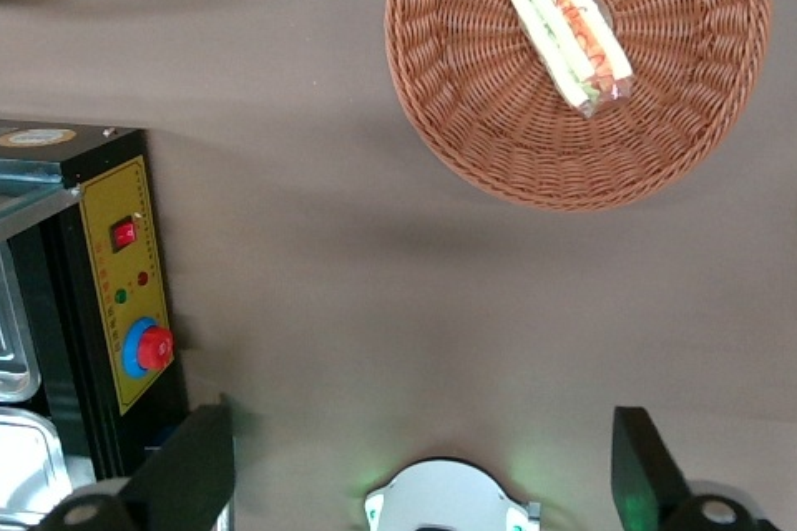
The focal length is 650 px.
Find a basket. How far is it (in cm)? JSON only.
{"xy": [457, 85], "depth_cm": 56.2}
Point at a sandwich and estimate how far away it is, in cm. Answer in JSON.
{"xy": [563, 24], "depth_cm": 45.4}
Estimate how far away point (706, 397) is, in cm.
66.4
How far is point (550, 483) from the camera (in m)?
0.725
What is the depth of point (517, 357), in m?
0.670
